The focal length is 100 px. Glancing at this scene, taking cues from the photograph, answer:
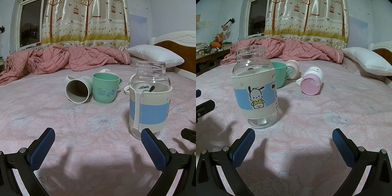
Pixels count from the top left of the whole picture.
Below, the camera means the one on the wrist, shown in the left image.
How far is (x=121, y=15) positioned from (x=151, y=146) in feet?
4.741

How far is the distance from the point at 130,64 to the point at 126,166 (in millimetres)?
1174

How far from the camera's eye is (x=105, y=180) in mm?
101

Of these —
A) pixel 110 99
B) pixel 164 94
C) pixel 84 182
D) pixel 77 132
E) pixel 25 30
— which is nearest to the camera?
pixel 84 182

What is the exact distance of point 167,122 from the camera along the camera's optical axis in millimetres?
205

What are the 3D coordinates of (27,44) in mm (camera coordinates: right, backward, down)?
(-1105, -1127, -848)

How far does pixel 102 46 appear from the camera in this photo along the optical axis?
108.0 cm

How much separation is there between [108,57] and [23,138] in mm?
1084

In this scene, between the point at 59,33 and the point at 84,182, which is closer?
the point at 84,182

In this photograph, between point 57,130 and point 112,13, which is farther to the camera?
point 112,13

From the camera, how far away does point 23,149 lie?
0.059m

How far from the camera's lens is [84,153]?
5.84 inches

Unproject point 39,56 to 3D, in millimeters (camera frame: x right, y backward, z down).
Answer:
(-621, -882, -444)

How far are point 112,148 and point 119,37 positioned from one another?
130.9 centimetres

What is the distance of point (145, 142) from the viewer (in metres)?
0.089

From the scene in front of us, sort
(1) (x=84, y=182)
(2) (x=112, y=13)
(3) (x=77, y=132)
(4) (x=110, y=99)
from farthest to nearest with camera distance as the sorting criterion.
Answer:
(2) (x=112, y=13), (4) (x=110, y=99), (3) (x=77, y=132), (1) (x=84, y=182)

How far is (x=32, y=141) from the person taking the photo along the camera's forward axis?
159 mm

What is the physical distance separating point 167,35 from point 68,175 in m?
1.526

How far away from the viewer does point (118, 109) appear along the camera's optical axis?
0.281 m

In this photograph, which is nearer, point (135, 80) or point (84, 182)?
point (84, 182)

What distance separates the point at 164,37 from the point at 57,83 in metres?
1.389

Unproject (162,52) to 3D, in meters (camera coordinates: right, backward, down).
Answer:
(0.599, -0.724, -0.426)

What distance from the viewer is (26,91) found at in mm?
437
